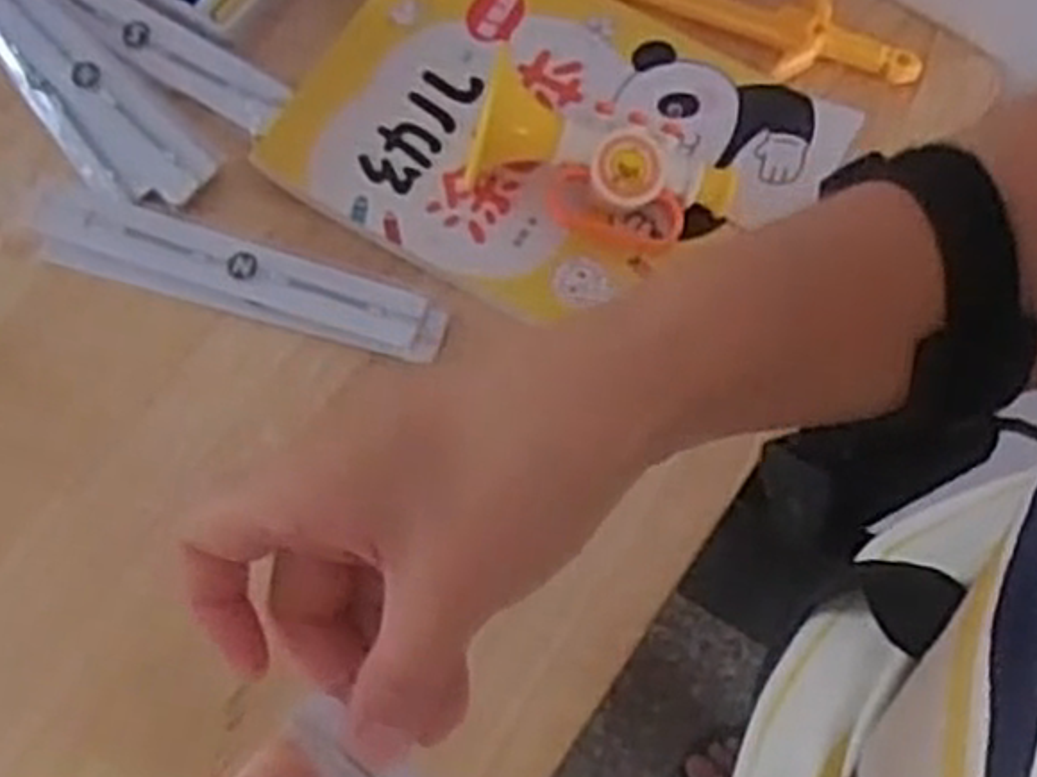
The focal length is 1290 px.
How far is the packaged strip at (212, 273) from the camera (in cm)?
63.8
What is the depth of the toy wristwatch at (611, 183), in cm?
62.8
